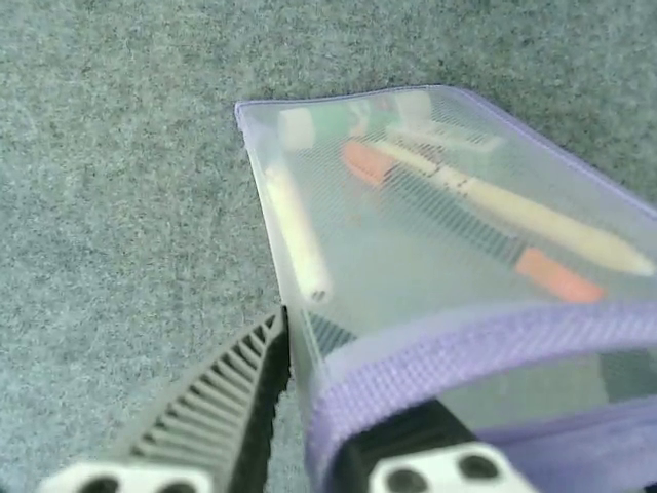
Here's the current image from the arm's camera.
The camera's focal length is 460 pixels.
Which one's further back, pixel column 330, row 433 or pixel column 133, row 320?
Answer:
Pixel column 133, row 320.
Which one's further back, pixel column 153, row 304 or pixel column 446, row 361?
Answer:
Pixel column 153, row 304.
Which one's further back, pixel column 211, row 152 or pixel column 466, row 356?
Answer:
Pixel column 211, row 152.
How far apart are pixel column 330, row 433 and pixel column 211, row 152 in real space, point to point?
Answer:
0.212 meters.
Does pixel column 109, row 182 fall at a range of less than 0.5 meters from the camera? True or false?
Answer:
True.
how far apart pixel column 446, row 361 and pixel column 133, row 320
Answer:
0.230 meters.
